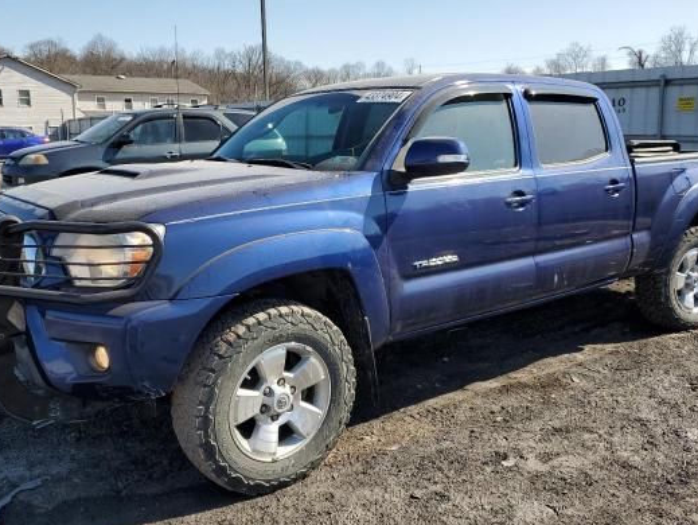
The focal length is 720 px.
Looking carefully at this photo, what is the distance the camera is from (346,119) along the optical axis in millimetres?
4106

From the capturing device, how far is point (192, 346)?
3000 mm

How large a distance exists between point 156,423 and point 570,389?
2.47 metres

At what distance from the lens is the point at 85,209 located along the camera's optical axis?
3071mm

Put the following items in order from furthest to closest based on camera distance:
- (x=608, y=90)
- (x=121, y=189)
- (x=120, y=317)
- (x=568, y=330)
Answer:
(x=608, y=90)
(x=568, y=330)
(x=121, y=189)
(x=120, y=317)

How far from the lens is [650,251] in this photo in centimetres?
509

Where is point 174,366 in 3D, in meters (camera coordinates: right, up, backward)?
(-0.71, -0.42, -2.91)

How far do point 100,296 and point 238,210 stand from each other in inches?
26.7

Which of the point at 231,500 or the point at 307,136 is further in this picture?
the point at 307,136

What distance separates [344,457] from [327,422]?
0.31 meters

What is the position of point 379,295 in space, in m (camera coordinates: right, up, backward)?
(0.15, -0.16, -3.52)

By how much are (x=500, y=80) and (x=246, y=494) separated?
2.83 metres

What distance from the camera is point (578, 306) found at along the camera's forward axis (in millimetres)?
6326

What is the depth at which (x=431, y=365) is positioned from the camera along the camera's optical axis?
4.90m

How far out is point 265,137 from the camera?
177 inches

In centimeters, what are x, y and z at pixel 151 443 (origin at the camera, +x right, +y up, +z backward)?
(-103, -94, -374)

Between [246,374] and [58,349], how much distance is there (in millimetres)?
776

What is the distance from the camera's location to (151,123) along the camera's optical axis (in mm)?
10562

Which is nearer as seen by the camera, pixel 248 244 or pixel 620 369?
pixel 248 244

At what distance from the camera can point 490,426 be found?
3896 mm

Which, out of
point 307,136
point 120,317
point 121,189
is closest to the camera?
point 120,317

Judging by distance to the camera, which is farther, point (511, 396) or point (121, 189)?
point (511, 396)

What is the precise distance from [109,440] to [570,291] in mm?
2935
